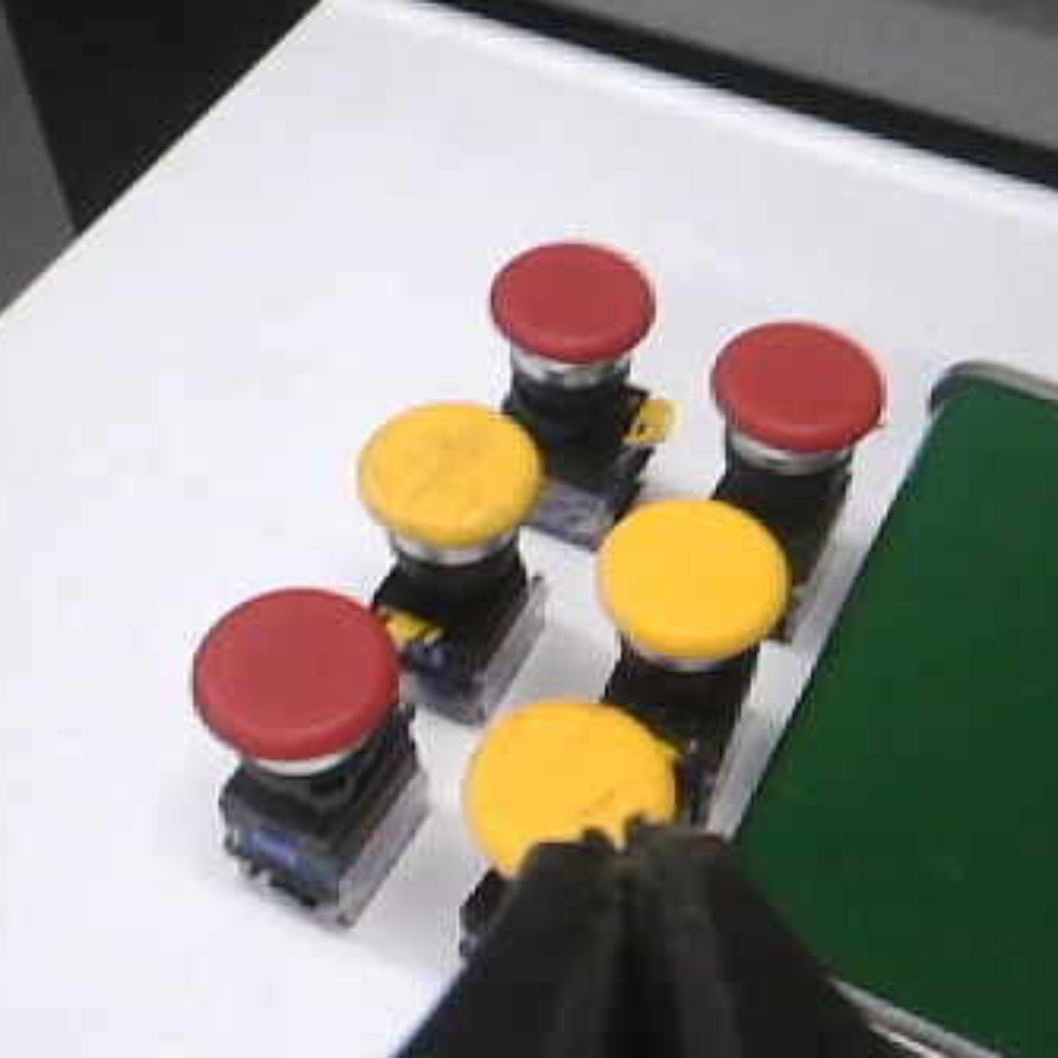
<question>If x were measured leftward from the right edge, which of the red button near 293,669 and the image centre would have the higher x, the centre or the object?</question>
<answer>The object</answer>
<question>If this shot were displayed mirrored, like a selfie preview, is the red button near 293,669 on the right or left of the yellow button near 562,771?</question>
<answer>Right</answer>
